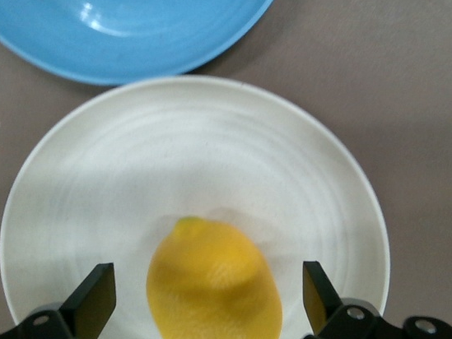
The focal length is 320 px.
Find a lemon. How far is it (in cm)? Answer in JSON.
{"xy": [212, 283], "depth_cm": 15.1}
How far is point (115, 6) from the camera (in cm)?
18.5
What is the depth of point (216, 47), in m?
0.17
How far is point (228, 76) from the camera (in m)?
0.19
